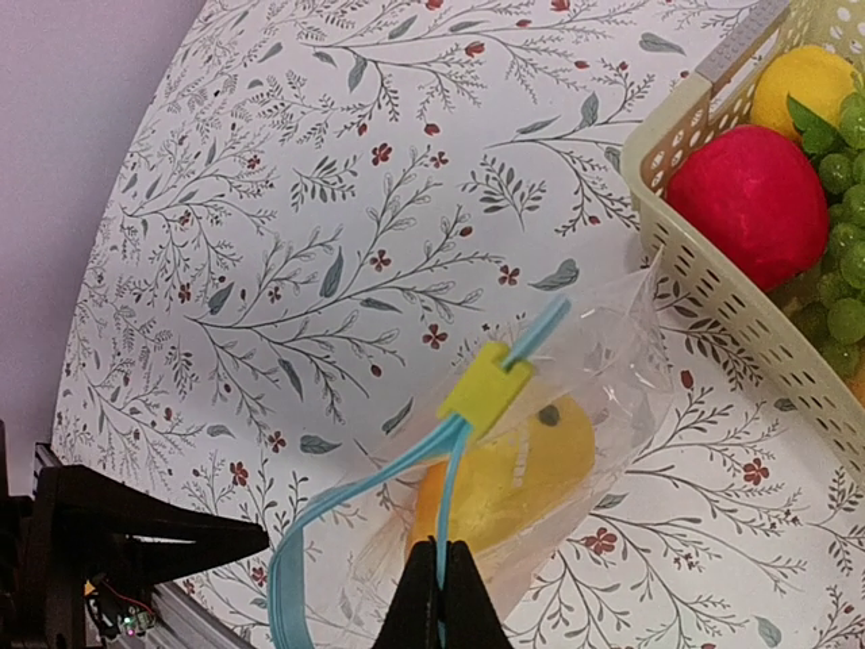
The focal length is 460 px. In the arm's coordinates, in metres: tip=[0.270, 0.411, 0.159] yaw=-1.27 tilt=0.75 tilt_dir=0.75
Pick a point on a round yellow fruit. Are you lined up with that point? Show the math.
Round yellow fruit: at (800, 75)
Going straight down, the gripper lands at: (546, 477)
Error right in the picture ≈ 0.159 m
Error up in the picture ≈ 0.177 m
Picture right, in the arm's axes = (cos(yaw), sin(yaw)) = (cos(-1.27), sin(-1.27)) = (0.296, -0.955)
Picture up, in the arm's axes = (-sin(yaw), cos(yaw)) = (0.955, 0.296)
Move = error right · picture right + error up · picture up = 0.159 · (0.296, -0.955) + 0.177 · (0.955, 0.296) = (0.216, -0.099) m
New position = tip + move = (0.270, 0.411) + (0.216, -0.099) = (0.486, 0.312) m
Distance to move = √(0.216² + (-0.099)²) = 0.238 m
Lined up (within 0.02 m)? 0.238 ≥ 0.02, so no
